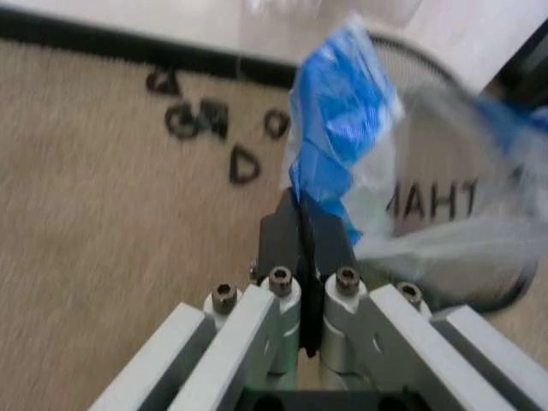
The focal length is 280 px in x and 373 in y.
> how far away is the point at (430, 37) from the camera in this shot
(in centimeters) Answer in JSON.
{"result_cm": 54.9}
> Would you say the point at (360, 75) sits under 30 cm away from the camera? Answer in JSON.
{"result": true}
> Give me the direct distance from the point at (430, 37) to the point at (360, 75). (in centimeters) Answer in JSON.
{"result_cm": 51.3}
